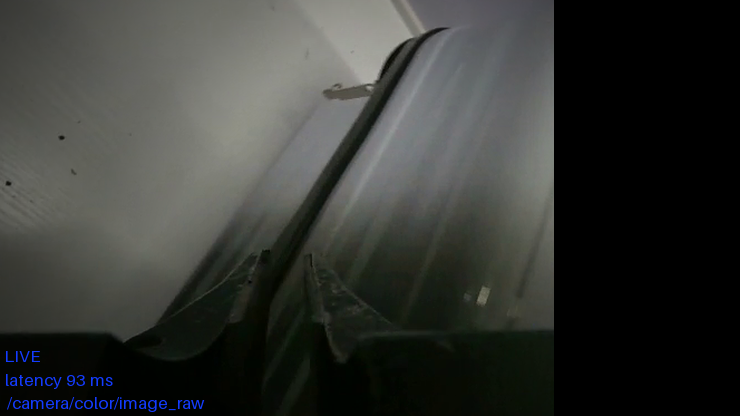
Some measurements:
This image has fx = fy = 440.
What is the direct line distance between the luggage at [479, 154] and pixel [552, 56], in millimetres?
61 millimeters
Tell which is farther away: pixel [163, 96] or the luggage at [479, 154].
Pixel [163, 96]
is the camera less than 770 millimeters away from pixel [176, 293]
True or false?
True
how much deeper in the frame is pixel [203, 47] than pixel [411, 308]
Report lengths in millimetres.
179 millimeters
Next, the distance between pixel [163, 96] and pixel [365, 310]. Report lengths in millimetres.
271 millimeters
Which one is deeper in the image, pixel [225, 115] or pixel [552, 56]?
Pixel [225, 115]
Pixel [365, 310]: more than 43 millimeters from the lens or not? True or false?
True
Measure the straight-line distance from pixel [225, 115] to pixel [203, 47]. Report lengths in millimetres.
54 millimeters
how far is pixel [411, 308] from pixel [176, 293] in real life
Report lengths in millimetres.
206 millimeters
